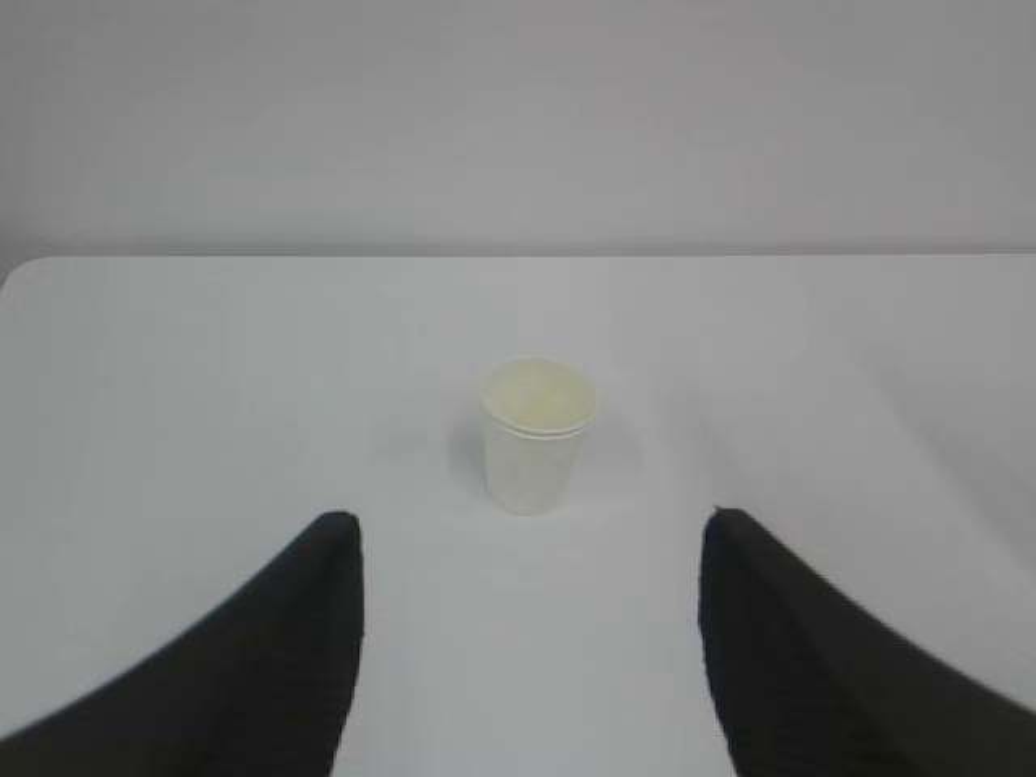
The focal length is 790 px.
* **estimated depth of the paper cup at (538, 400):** 52 cm
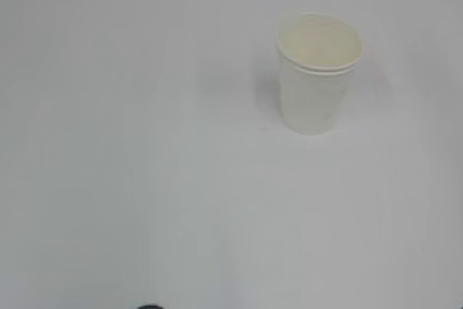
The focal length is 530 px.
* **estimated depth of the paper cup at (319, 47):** 47 cm
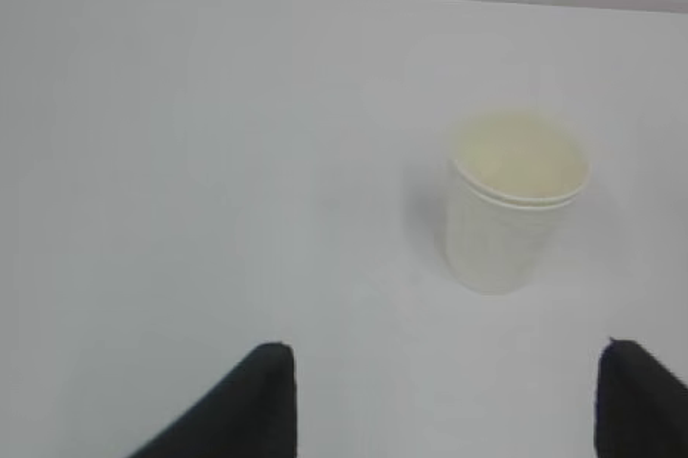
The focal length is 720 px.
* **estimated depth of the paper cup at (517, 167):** 40 cm
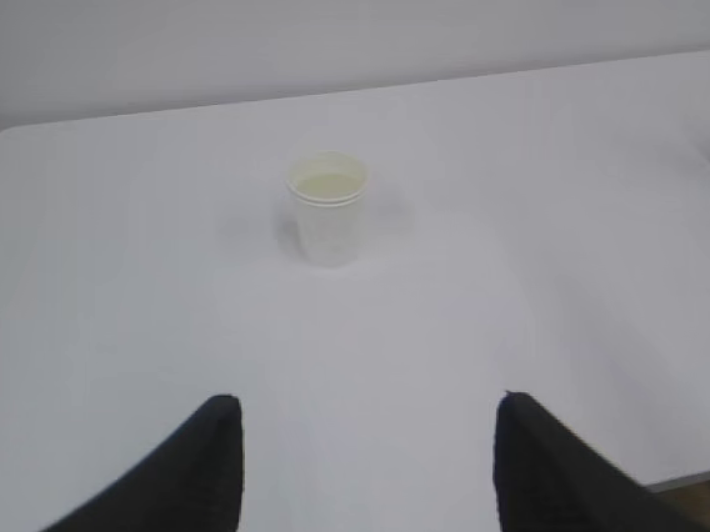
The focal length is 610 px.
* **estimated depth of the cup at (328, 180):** 56 cm
